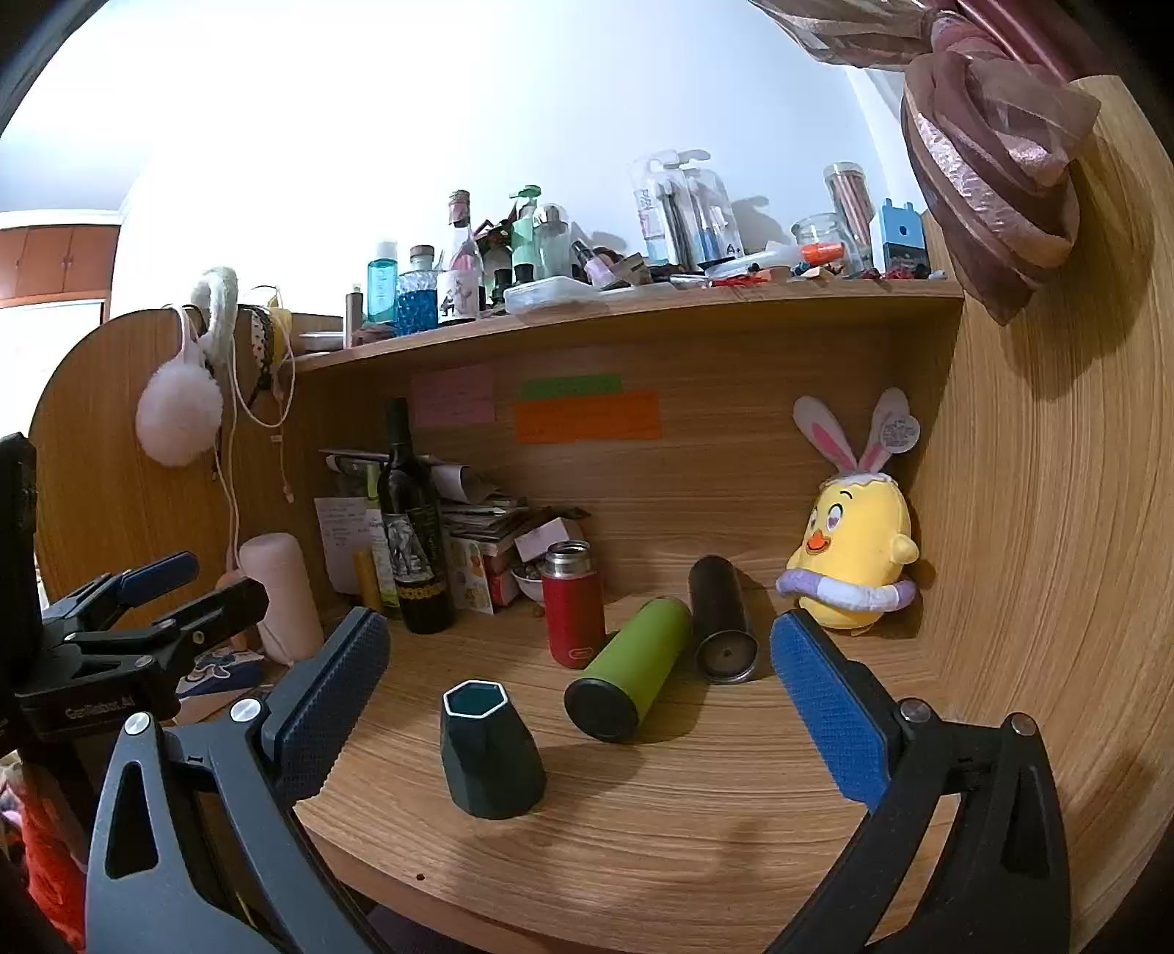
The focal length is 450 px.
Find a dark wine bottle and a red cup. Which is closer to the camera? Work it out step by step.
Dark wine bottle: at (409, 511), depth: about 49.9 cm
Red cup: at (572, 594), depth: about 42.6 cm
Comparison: 42.6 < 49.9
Answer: red cup
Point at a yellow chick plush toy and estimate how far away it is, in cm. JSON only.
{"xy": [845, 568], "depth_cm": 39.5}
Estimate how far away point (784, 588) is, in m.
0.453
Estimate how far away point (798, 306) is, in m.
0.338
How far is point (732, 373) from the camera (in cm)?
53.5
